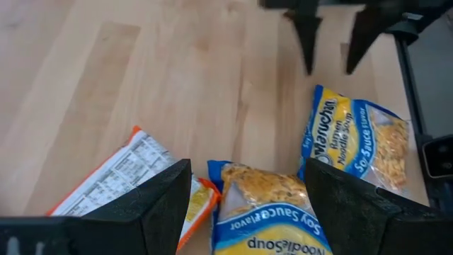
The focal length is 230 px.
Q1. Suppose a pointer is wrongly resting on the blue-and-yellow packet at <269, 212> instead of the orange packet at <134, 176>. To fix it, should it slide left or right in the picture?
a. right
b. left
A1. b

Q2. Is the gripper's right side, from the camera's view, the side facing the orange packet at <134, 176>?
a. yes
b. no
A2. b

